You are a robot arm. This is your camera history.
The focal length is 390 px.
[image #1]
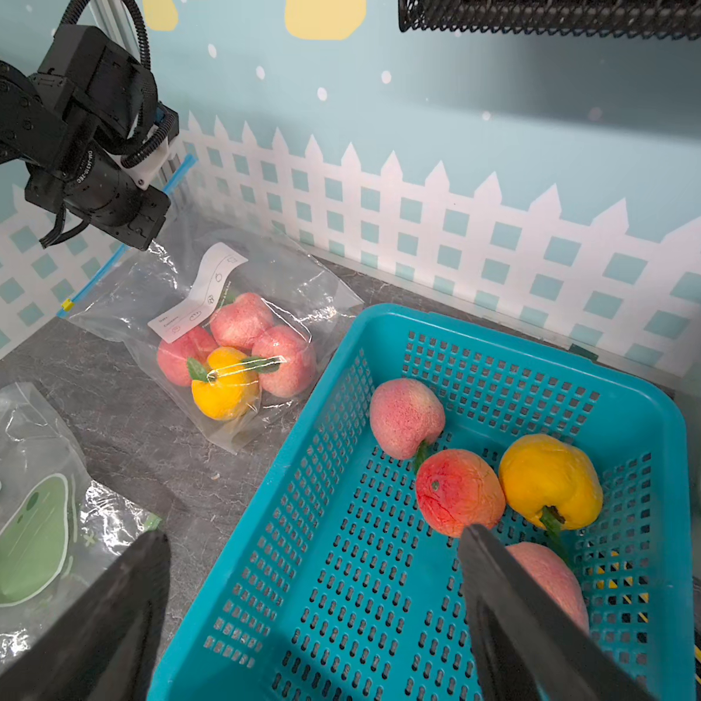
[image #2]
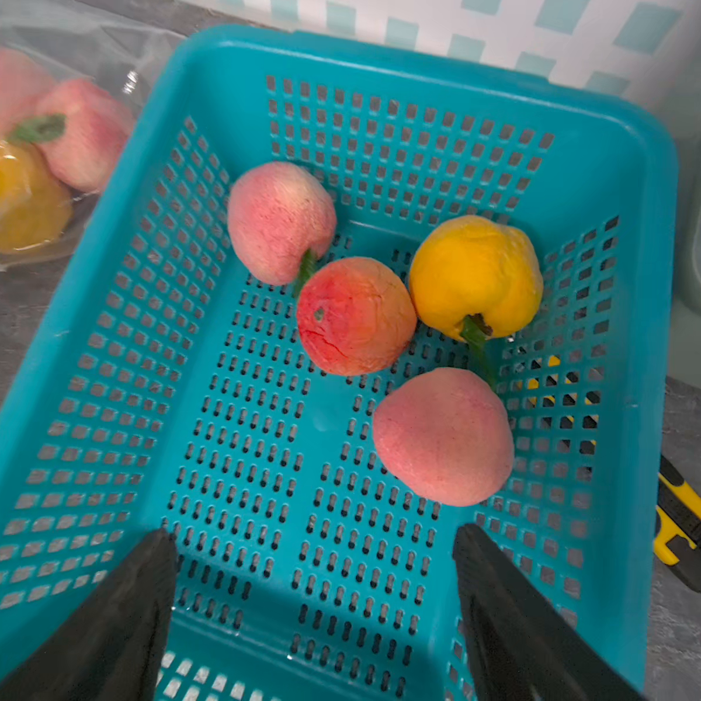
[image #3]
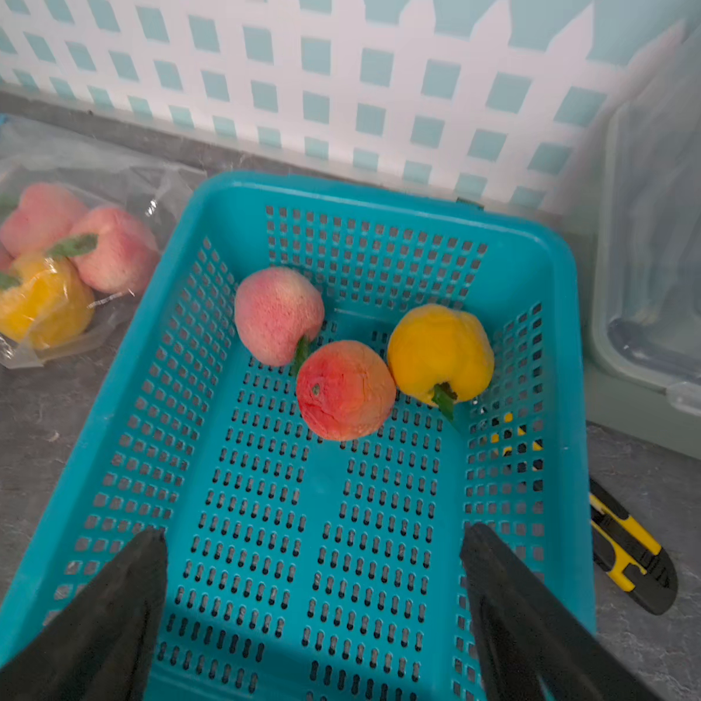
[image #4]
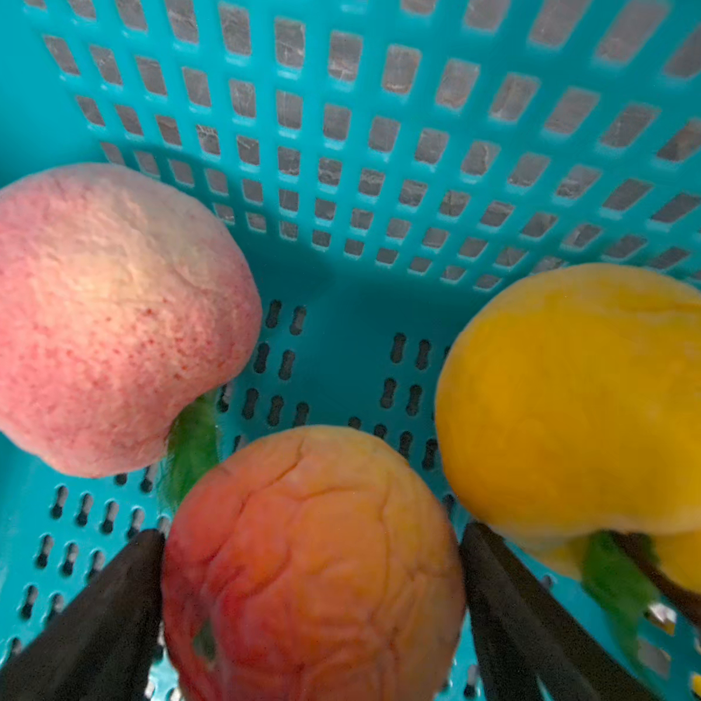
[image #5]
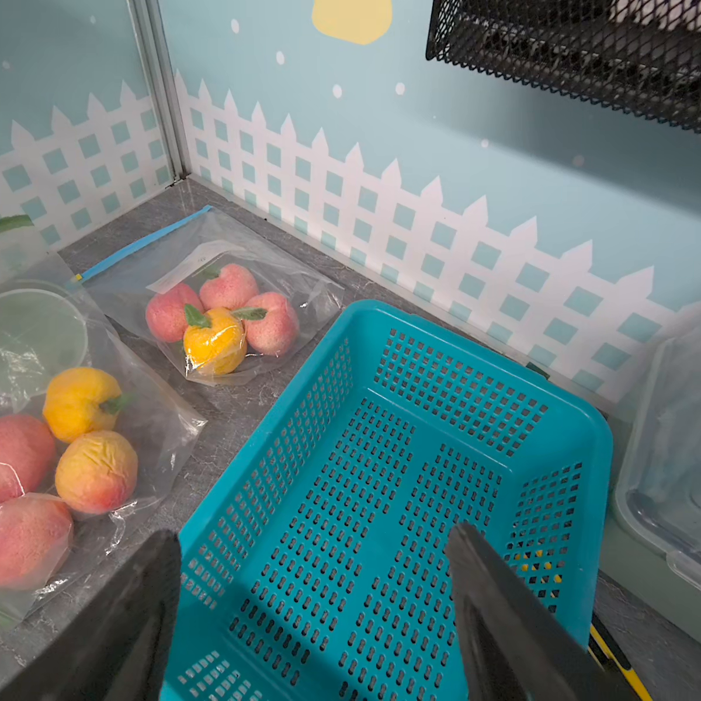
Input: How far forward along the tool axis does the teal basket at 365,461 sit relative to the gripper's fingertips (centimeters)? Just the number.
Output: 26.8
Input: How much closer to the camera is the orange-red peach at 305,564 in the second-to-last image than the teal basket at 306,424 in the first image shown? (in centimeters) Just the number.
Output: 25.4
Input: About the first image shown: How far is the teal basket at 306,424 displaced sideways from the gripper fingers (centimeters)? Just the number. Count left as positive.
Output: +0.7
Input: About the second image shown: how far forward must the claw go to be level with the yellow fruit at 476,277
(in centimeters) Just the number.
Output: 14.6
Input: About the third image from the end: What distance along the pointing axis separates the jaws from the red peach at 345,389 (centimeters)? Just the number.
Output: 15.8
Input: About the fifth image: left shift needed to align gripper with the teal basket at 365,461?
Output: no
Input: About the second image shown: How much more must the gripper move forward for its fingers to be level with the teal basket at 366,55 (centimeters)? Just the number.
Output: 19.4
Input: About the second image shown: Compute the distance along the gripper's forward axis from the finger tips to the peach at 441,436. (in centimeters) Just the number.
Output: 9.1
